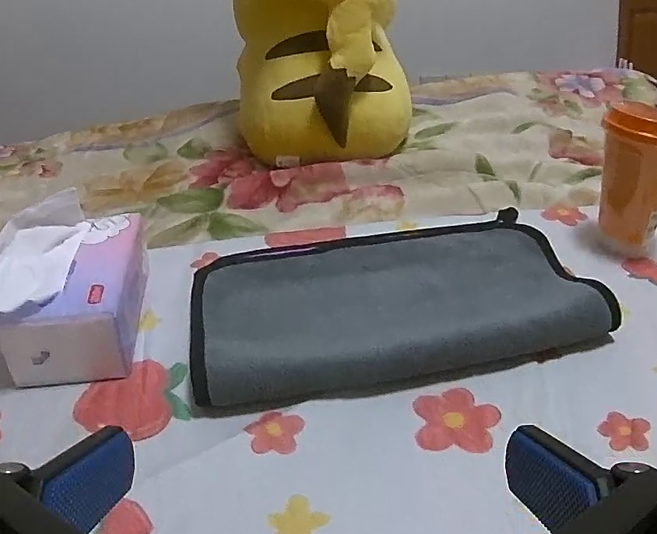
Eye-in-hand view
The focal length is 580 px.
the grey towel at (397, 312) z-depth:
16.3 inches
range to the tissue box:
14.0 inches
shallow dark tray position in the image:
Shallow dark tray not found
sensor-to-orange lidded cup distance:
18.1 inches
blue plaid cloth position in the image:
Not visible
